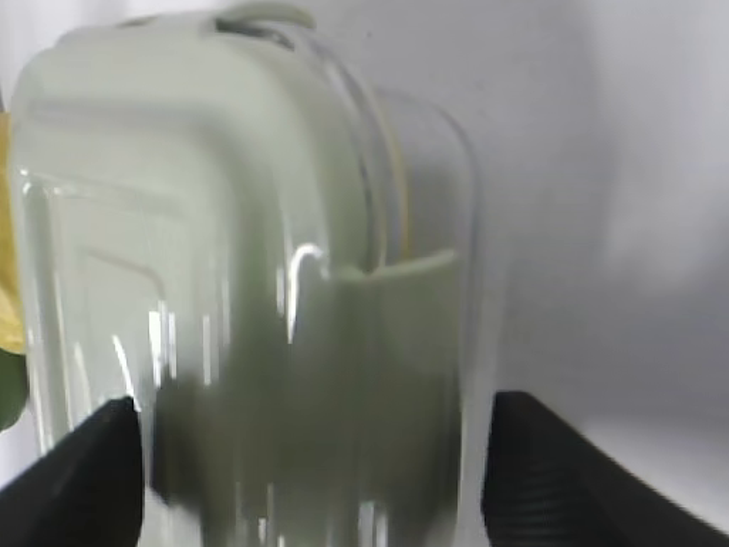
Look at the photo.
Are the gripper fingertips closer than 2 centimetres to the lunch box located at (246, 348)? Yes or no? no
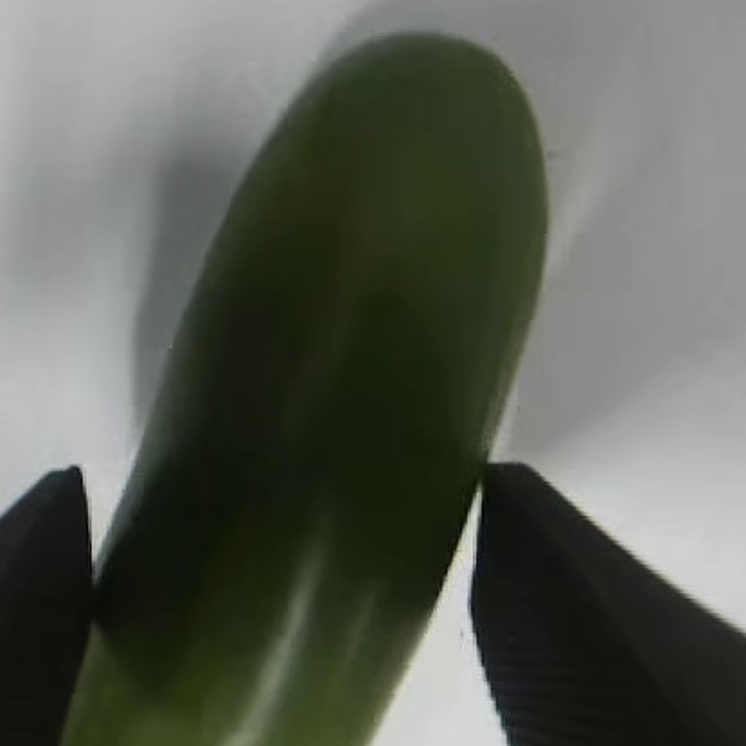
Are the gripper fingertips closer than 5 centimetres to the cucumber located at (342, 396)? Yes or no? yes
